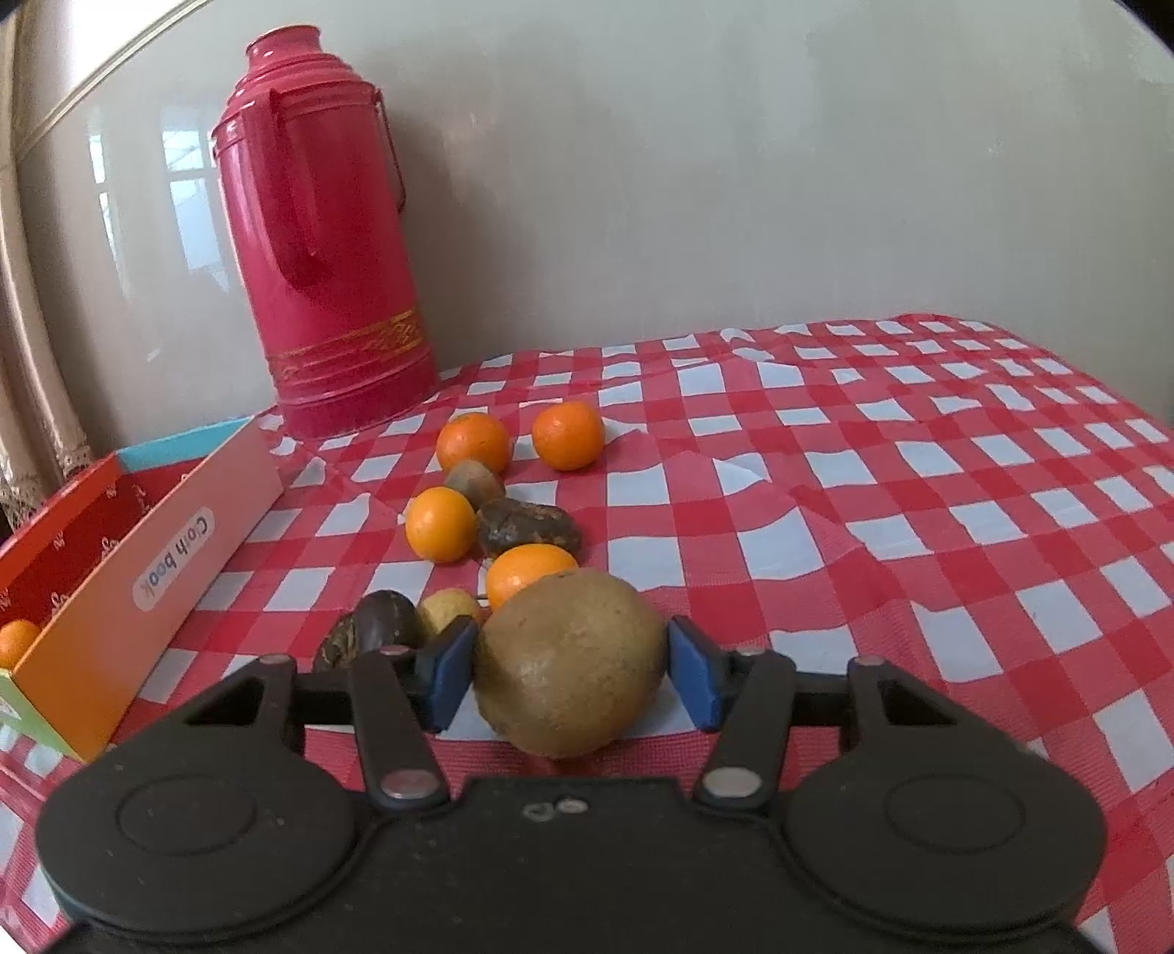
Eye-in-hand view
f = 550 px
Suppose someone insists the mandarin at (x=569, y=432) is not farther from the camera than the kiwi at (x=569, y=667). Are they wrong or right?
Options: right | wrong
wrong
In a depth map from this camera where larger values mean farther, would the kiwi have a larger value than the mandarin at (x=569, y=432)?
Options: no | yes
no
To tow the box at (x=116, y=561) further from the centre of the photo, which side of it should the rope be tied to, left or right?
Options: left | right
left
